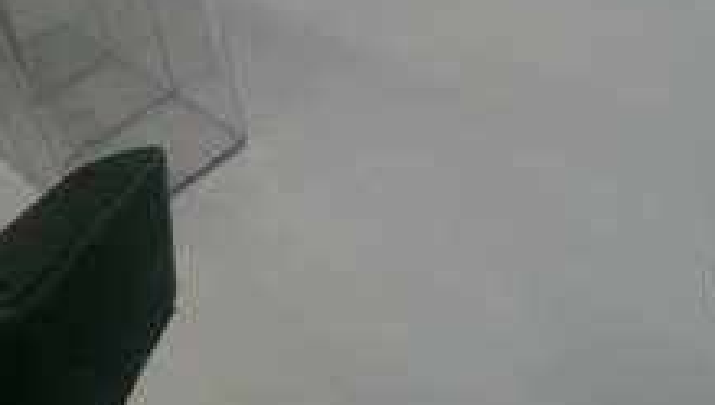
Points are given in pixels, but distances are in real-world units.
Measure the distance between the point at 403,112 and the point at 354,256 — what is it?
6.6cm

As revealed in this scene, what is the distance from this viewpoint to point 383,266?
20.3cm

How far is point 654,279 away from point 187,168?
0.469 feet

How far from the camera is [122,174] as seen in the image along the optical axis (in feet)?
0.280

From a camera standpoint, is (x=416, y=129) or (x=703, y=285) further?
(x=416, y=129)

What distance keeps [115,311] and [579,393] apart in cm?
12.7

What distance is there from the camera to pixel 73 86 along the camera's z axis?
0.182m

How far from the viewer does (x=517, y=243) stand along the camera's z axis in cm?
20.6

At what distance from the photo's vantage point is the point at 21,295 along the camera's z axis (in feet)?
0.208

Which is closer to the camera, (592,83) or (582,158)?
(582,158)

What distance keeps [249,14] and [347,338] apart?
16.9cm

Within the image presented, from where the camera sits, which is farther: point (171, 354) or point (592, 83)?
point (592, 83)

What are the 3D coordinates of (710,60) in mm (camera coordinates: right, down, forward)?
(133, -54, 261)

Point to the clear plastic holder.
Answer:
(86, 27)

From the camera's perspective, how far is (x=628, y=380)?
0.570ft

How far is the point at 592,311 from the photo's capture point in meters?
0.188

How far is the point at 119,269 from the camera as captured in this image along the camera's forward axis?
3.14 inches

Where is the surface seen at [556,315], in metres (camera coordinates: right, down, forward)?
(0.052, 0.029, 0.188)
